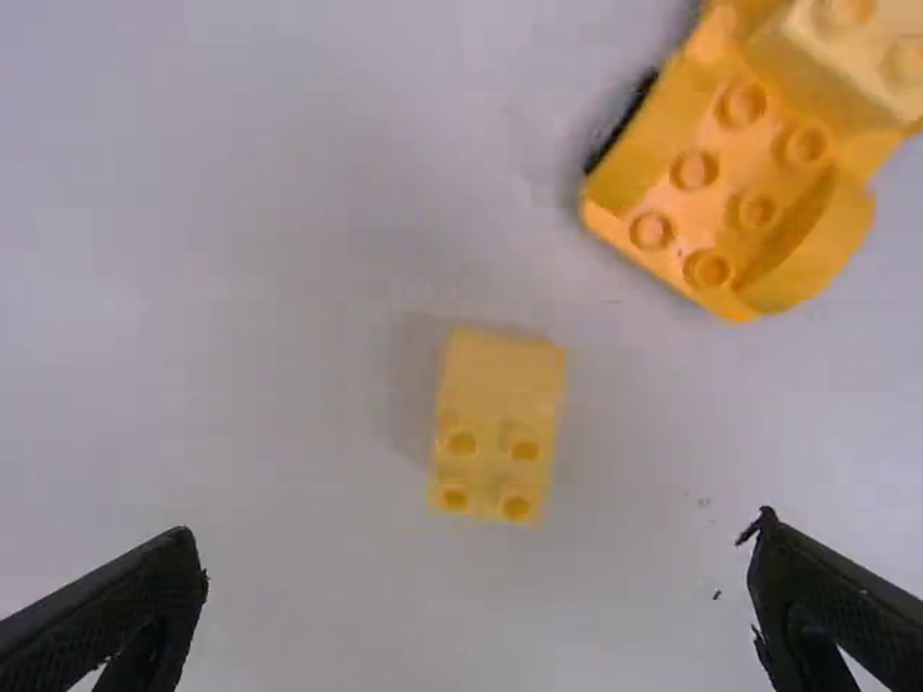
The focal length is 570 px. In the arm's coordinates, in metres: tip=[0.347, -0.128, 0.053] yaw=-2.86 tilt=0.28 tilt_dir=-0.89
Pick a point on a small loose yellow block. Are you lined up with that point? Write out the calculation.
Small loose yellow block: pixel (498, 424)
Spot straight below the gripper: (500, 437)
Error right in the image ≈ -0.001 m
Error up in the image ≈ 0.003 m
Image right, in the arm's axes = (cos(yaw), sin(yaw)) = (cos(-2.86), sin(-2.86)) = (-0.961, -0.278)
Image up, in the arm's axes = (-sin(yaw), cos(yaw)) = (0.278, -0.961)
Move = error right × image right + error up × image up = -0.001 × (-0.961, -0.278) + 0.003 × (0.278, -0.961) = (0.002, -0.003) m
Target = tip + move = (0.347, -0.128) + (0.002, -0.003) = (0.349, -0.131) m
Length of the move = √(0.002² + (-0.003)²) = 0.004 m
Lined up (within 0.02 m)? 0.004 < 0.02, so yes
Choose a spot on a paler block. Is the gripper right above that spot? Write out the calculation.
Paler block: pixel (851, 49)
Spot straight below the gripper: (500, 437)
Error right in the image ≈ 0.070 m
Error up in the image ≈ 0.088 m
Image right, in the arm's axes = (cos(yaw), sin(yaw)) = (cos(-2.86), sin(-2.86)) = (-0.961, -0.278)
Image up, in the arm's axes = (-sin(yaw), cos(yaw)) = (0.278, -0.961)
Move = error right × image right + error up × image up = 0.070 × (-0.961, -0.278) + 0.088 × (0.278, -0.961) = (-0.043, -0.104) m
Target = tip + move = (0.347, -0.128) + (-0.043, -0.104) = (0.304, -0.232) m
Length of the move = √((-0.043)² + (-0.104)²) = 0.113 m
Lined up (within 0.02 m)? 0.113 ≥ 0.02, so no
